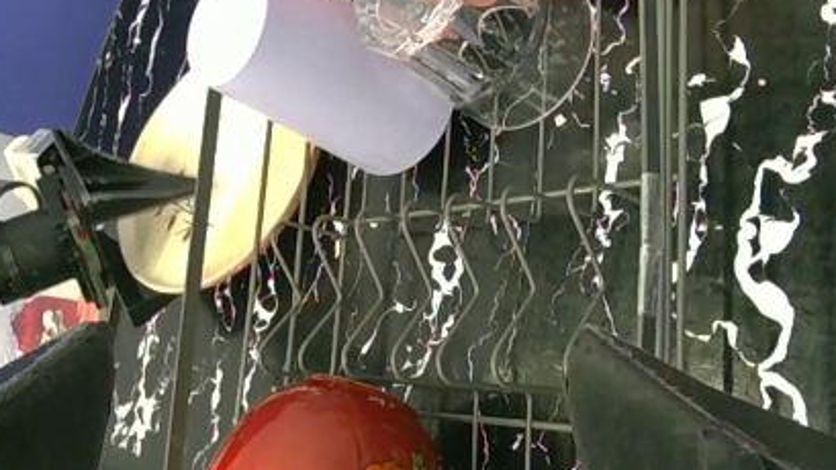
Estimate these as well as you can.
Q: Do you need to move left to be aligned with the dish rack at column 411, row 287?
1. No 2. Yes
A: 1
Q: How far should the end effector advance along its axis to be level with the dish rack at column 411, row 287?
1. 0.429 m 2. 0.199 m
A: 2
